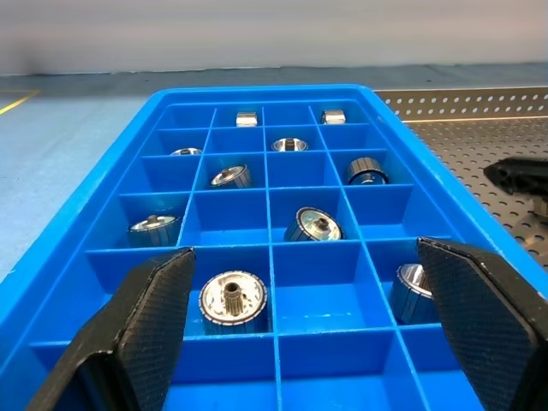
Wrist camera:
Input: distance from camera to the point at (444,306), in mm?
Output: approximately 89 mm
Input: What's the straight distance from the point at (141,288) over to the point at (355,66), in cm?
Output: approximately 72.6 cm
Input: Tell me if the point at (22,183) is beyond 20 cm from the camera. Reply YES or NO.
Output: YES
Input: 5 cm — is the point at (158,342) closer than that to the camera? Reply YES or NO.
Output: NO
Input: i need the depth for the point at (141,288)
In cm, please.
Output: approximately 7.2 cm
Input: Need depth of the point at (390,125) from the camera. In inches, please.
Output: approximately 11.6 in
